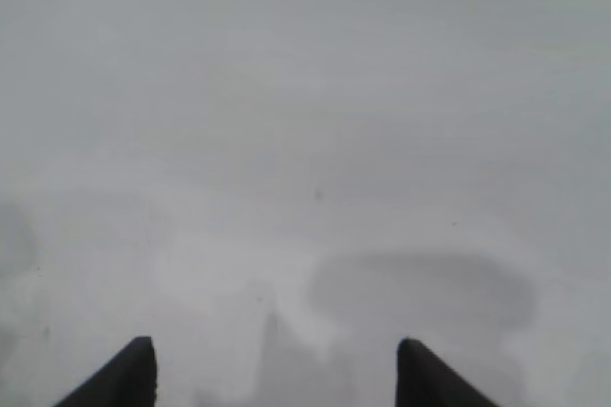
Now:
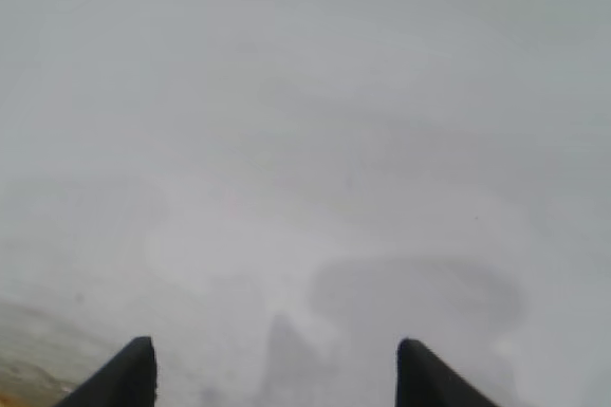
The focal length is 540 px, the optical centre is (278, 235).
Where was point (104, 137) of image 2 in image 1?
[65, 166]
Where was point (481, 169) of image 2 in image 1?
[452, 172]
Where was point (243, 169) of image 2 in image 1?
[209, 189]
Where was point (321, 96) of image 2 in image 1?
[284, 108]
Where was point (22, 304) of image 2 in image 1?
out of view
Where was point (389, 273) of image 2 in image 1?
[365, 286]
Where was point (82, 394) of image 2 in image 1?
on the gripper
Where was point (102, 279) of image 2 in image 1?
[71, 314]
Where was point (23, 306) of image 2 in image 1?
out of view
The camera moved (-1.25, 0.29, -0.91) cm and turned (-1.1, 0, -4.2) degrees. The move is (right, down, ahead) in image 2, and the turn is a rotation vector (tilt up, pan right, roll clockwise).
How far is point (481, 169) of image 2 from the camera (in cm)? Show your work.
Same point in image 1: (452, 172)
Lens distortion: small
With the camera's turn undone = (452, 172) rotated by (1.1, 0, 4.2) degrees = (457, 174)
Disparity in x = 457 - 481 = -24 px
Pixels from centre = 457 - 278 = 179 px
Depth = (focal length * move right - pixels from centre * move ahead) / disparity = (540 * (-1.25) - 179 * (-0.91)) / (-24) = (-675 - (-162.89)) / (-24) = -512.11 / (-24) = 21.3 cm
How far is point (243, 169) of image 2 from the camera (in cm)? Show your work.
Same point in image 1: (209, 189)
Lens distortion: small
With the camera's turn undone = (209, 189) rotated by (1.1, 0, 4.2) degrees = (213, 174)
Disparity in x = 213 - 243 = -30 px
Pixels from centre = 213 - 278 = -65 px
Depth = (focal length * move right - pixels from centre * move ahead) / disparity = (540 * (-1.25) - (-65) * (-0.91)) / (-30) = (-675 - 59.15) / (-30) = -734.15 / (-30) = 24.5 cm
